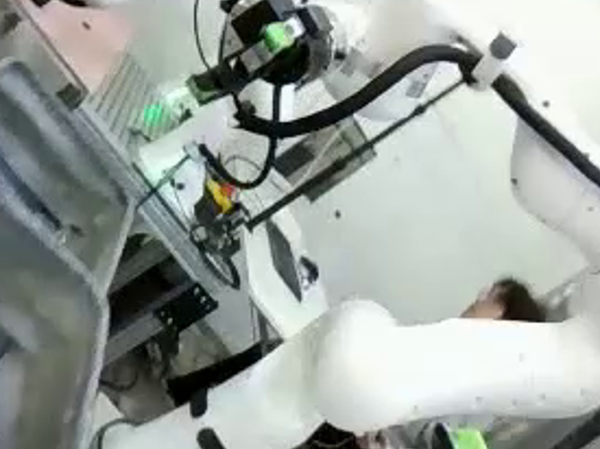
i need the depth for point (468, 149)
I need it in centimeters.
Around 361.1 cm.
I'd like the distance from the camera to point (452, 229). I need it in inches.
Approximately 148.3 in.
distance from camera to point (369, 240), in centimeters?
375.3 cm.
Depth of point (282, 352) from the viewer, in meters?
Its depth is about 0.892 m.
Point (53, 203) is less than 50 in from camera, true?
yes
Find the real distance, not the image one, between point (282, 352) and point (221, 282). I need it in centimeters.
Estimated: 107.2 cm.
